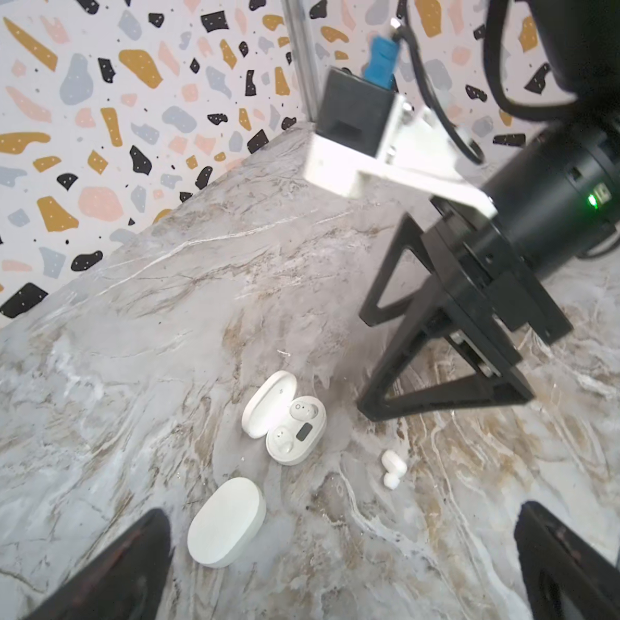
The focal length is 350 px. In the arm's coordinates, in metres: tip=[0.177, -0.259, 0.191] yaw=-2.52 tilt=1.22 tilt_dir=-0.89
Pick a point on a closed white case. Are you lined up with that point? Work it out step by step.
Closed white case: pixel (226, 521)
Where the gripper would land if lowered straight down: (382, 619)
Error right in the picture ≈ -0.107 m
Error up in the picture ≈ 0.053 m
Picture right, in the arm's axes = (cos(yaw), sin(yaw)) = (cos(-2.52), sin(-2.52)) = (-0.813, -0.582)
Picture up, in the arm's axes = (-sin(yaw), cos(yaw)) = (0.582, -0.813)
Move = error right · picture right + error up · picture up = -0.107 · (-0.813, -0.582) + 0.053 · (0.582, -0.813) = (0.118, 0.019) m
Target = tip + move = (0.177, -0.259) + (0.118, 0.019) = (0.295, -0.240) m
Distance to move = √(0.118² + 0.019²) = 0.120 m
Lined up (within 0.02 m)? 0.120 ≥ 0.02, so no
